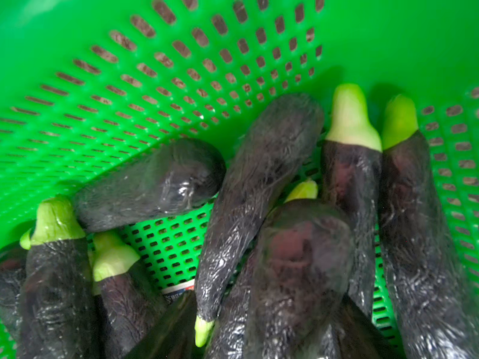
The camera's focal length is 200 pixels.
finger alignment to the green basket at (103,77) (centimetres; use signs: + is left and down) = [5.6, -8.8]
fingertip-to-dark eggplant at (352,144) distance (centimetres) = 7.9
